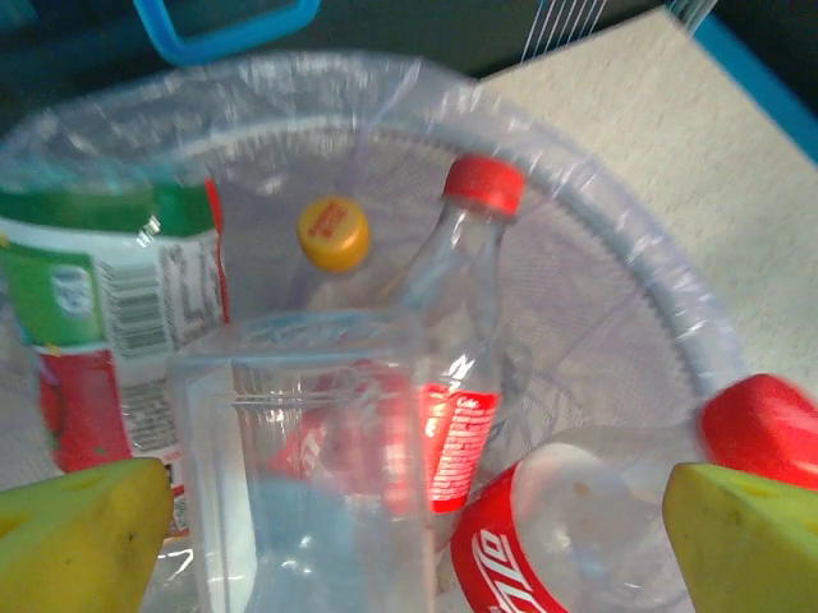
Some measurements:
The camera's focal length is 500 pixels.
> Along the image's horizontal, which way should someone push the blue edge strip to move it toward the red cap near column 490, row 181, left or right?
Left
> Suppose the picture is rotated 270 degrees counterclockwise. Is the blue edge strip then in the bottom or top half?
Bottom
> With a depth crop keeping only points closer than some threshold, which of the blue edge strip or the red cap near column 490, row 181 could be kept while the other is removed?
The red cap
> If the camera were focused on the red cap near column 490, row 181, would switching to the blue edge strip mean focusing nearer?
No
